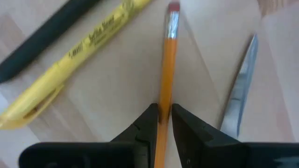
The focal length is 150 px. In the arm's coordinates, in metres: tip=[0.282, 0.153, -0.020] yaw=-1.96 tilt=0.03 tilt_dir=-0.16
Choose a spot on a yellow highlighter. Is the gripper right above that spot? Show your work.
Yellow highlighter: at (70, 60)
Going straight down, the gripper lands at: (164, 110)
Gap right in the image ≈ -0.055 m
Gap up in the image ≈ 0.038 m
Image right, in the arm's axes = (cos(yaw), sin(yaw)) = (cos(-1.96), sin(-1.96)) = (-0.379, -0.925)
Image up, in the arm's axes = (-sin(yaw), cos(yaw)) = (0.925, -0.379)
Move = gap right × image right + gap up × image up = -0.055 × (-0.379, -0.925) + 0.038 × (0.925, -0.379) = (0.056, 0.036) m
New position = tip + move = (0.282, 0.153) + (0.056, 0.036) = (0.338, 0.189) m
Length of the move = √(0.056² + 0.036²) = 0.067 m
Lined up (within 0.02 m)? 0.067 ≥ 0.02, so no
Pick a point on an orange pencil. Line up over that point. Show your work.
Orange pencil: at (169, 60)
Going straight down, the gripper lands at: (164, 110)
Gap right in the image ≈ 0.001 m
Gap up in the image ≈ 0.038 m
Image right, in the arm's axes = (cos(yaw), sin(yaw)) = (cos(-1.96), sin(-1.96)) = (-0.379, -0.925)
Image up, in the arm's axes = (-sin(yaw), cos(yaw)) = (0.925, -0.379)
Move = gap right × image right + gap up × image up = 0.001 × (-0.379, -0.925) + 0.038 × (0.925, -0.379) = (0.035, -0.015) m
New position = tip + move = (0.282, 0.153) + (0.035, -0.015) = (0.317, 0.138) m
Length of the move = √(0.035² + (-0.015)²) = 0.038 m
Lined up before moving (within 0.02 m)? 0.038 ≥ 0.02, so no
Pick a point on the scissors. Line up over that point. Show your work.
Scissors: at (241, 88)
Going straight down, the gripper lands at: (164, 110)
Gap right in the image ≈ 0.048 m
Gap up in the image ≈ 0.020 m
Image right, in the arm's axes = (cos(yaw), sin(yaw)) = (cos(-1.96), sin(-1.96)) = (-0.379, -0.925)
Image up, in the arm's axes = (-sin(yaw), cos(yaw)) = (0.925, -0.379)
Move = gap right × image right + gap up × image up = 0.048 × (-0.379, -0.925) + 0.020 × (0.925, -0.379) = (0.000, -0.052) m
New position = tip + move = (0.282, 0.153) + (0.000, -0.052) = (0.282, 0.101) m
Length of the move = √(0.000² + (-0.052)²) = 0.052 m
Lined up before moving (within 0.02 m)? 0.052 ≥ 0.02, so no
